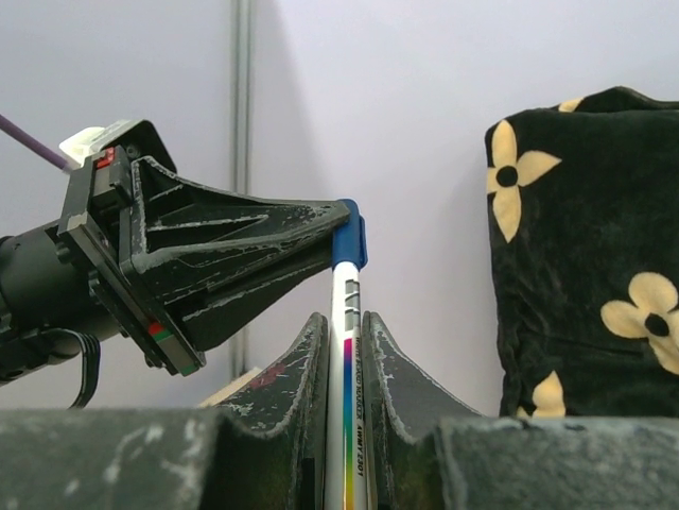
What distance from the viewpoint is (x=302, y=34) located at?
0.824m

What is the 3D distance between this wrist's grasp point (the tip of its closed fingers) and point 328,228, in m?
0.049

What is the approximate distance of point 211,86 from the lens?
82.4 cm

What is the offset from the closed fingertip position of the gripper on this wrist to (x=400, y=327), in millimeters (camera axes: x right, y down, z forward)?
(109, 112, 688)

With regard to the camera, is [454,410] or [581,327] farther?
[581,327]

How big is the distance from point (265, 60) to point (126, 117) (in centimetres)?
29.7

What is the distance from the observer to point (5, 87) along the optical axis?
0.545 meters

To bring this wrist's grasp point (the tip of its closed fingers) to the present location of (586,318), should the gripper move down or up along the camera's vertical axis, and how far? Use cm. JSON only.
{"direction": "down", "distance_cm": 4.8}

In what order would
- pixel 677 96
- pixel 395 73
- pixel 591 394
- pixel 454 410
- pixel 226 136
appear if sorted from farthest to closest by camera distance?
pixel 226 136 → pixel 395 73 → pixel 677 96 → pixel 591 394 → pixel 454 410

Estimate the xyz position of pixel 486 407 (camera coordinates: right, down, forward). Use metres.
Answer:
(0.258, 0.267, 0.789)

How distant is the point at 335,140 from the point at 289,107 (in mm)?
115

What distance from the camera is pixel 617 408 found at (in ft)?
1.493

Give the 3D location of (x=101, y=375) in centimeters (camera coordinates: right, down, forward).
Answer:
(-36.7, 18.6, 72.0)

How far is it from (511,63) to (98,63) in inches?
23.27

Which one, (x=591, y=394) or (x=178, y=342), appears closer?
(x=178, y=342)

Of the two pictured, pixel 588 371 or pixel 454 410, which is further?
pixel 588 371

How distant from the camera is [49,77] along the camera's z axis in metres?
0.584

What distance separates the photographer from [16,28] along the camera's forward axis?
548 millimetres

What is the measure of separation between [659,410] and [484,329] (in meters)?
0.343

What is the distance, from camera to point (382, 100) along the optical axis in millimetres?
780

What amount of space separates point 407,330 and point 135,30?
64.6 centimetres

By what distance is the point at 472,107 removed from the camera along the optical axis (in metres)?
0.717

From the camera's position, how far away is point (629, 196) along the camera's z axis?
0.476 metres

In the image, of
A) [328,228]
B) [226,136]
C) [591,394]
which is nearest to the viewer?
[328,228]

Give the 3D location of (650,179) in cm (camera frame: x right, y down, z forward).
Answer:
(33.0, -8.0, 46.7)

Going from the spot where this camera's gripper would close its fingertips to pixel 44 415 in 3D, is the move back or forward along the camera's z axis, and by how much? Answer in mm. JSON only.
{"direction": "back", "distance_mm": 115}

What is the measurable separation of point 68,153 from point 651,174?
1.717 feet
